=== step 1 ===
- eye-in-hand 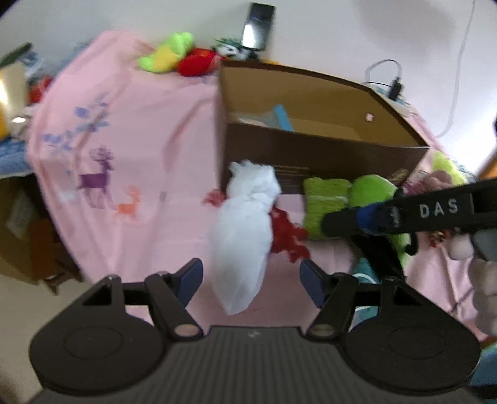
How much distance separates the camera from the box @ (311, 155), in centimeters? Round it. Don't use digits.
Twenty-four centimetres

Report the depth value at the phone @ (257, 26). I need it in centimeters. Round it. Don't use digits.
Fifty-two centimetres

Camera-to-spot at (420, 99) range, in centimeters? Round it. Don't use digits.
Seventy-one centimetres

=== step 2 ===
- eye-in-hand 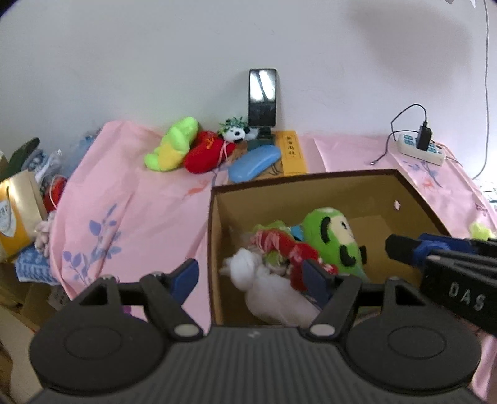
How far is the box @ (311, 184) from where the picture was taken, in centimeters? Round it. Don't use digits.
Thirty-five centimetres

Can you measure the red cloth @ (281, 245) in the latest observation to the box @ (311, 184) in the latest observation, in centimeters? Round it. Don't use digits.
Thirteen centimetres

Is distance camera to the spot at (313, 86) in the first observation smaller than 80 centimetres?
Yes

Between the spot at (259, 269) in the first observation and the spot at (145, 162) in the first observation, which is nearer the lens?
The spot at (259, 269) in the first observation

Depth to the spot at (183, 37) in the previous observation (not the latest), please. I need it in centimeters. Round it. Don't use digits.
Forty-nine centimetres

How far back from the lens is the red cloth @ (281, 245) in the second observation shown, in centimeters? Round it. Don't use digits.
Twenty-seven centimetres

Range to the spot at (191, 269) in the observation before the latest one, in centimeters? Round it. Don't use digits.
Twelve centimetres

